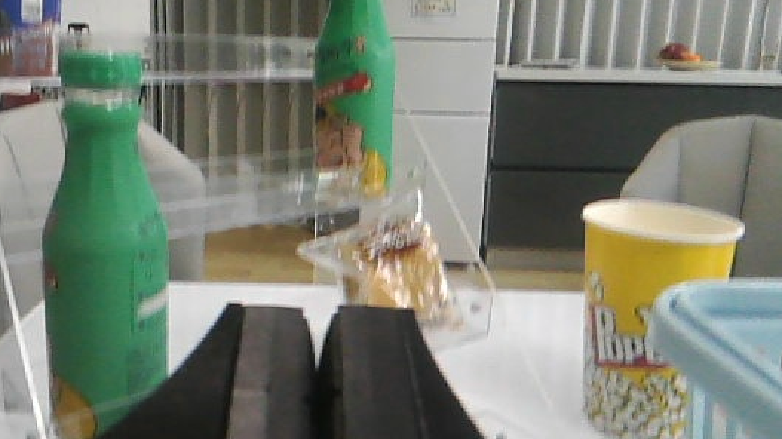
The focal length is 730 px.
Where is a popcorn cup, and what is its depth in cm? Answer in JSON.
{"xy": [647, 246], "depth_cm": 56.0}
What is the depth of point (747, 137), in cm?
166.5
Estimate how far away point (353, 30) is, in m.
0.547
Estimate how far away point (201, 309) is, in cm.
87.4
